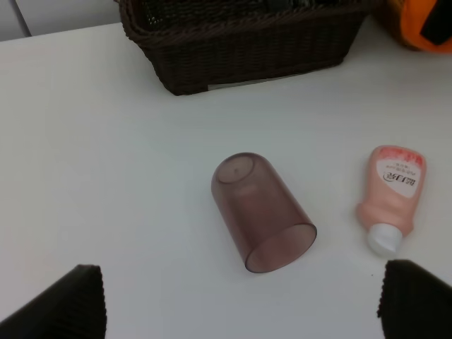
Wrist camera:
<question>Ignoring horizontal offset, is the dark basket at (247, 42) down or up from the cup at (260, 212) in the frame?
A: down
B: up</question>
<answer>B: up</answer>
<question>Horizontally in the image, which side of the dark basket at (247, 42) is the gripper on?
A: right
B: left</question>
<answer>B: left</answer>
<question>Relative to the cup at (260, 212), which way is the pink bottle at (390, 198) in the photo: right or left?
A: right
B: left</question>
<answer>A: right</answer>
